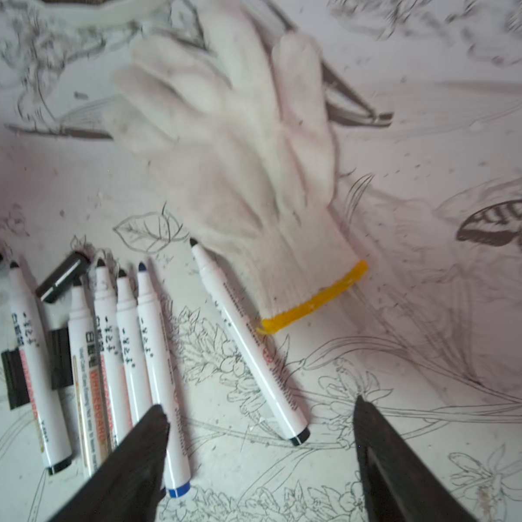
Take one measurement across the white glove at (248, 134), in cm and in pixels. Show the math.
Real size ≈ 19.3 cm
Endpoints: (176, 41), (359, 277)
Apparent size = √((359 − 176)² + (277 − 41)²) = 299 px
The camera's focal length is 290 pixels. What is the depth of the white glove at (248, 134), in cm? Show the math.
Distance = focal length × real size ÷ apparent size = 290 × 19.3 ÷ 299 = 18.7 cm
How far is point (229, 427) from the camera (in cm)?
17.7
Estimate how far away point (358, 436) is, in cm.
9.6
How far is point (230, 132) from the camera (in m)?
0.191
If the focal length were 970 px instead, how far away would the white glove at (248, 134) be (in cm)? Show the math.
Distance = focal length × real size ÷ apparent size = 970 × 19.3 ÷ 299 = 62.6 cm
